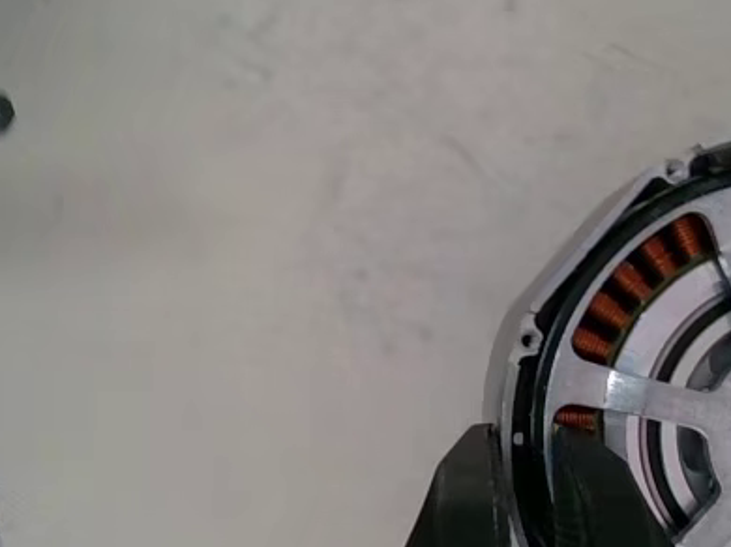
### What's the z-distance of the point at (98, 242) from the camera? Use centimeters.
19

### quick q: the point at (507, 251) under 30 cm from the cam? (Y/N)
Y

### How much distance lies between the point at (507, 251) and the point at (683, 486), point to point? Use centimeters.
10

